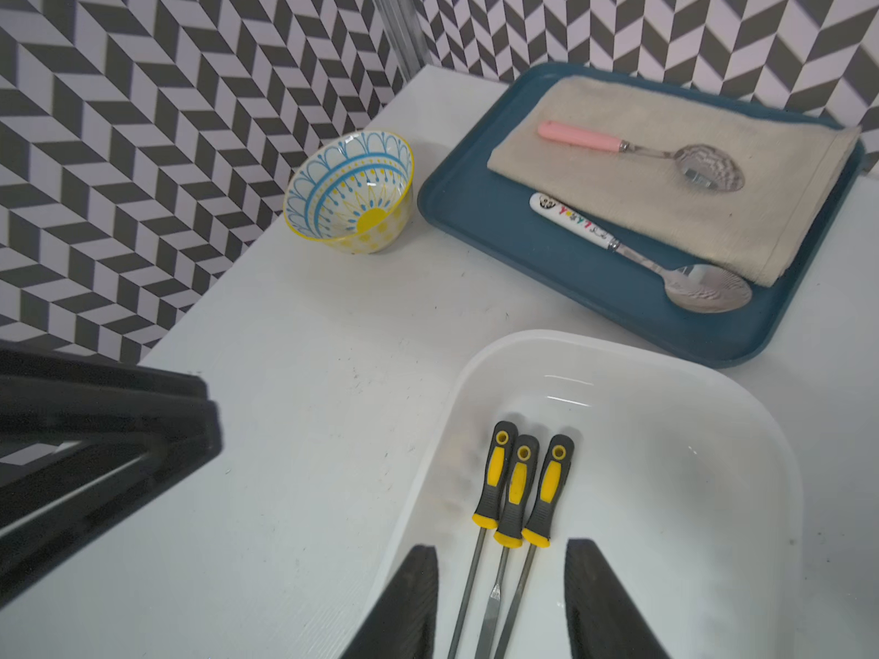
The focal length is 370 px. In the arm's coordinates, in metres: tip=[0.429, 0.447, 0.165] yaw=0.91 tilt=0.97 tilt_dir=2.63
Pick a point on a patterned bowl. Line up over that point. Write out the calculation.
Patterned bowl: pixel (350, 193)
Going straight down, the gripper lands at: (532, 555)
Gap right in the picture: about -0.172 m
Gap up in the picture: about 0.319 m
Picture right, in the arm's axes = (cos(yaw), sin(yaw)) = (cos(0.91), sin(0.91)) = (0.614, 0.790)
Picture up, in the arm's axes = (-sin(yaw), cos(yaw)) = (-0.790, 0.614)
Move = gap right * picture right + gap up * picture up = -0.172 * (0.614, 0.790) + 0.319 * (-0.790, 0.614) = (-0.358, 0.060) m
Target = tip + move = (0.429, 0.447) + (-0.358, 0.060) = (0.071, 0.507) m
Length of the move = sqrt((-0.358)^2 + 0.060^2) = 0.363 m
Lined up to begin with (within 0.02 m)? 0.363 >= 0.02, so no
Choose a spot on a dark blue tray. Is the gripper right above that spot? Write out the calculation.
Dark blue tray: pixel (471, 218)
Going straight down, the gripper lands at: (532, 555)
Gap right in the picture: about -0.037 m
Gap up in the picture: about 0.258 m
Picture right, in the arm's axes = (cos(yaw), sin(yaw)) = (cos(0.91), sin(0.91)) = (0.614, 0.790)
Picture up, in the arm's axes = (-sin(yaw), cos(yaw)) = (-0.790, 0.614)
Move = gap right * picture right + gap up * picture up = -0.037 * (0.614, 0.790) + 0.258 * (-0.790, 0.614) = (-0.227, 0.129) m
Target = tip + move = (0.429, 0.447) + (-0.227, 0.129) = (0.202, 0.576) m
Length of the move = sqrt((-0.227)^2 + 0.129^2) = 0.261 m
Lined up (within 0.02 m)? 0.261 >= 0.02, so no
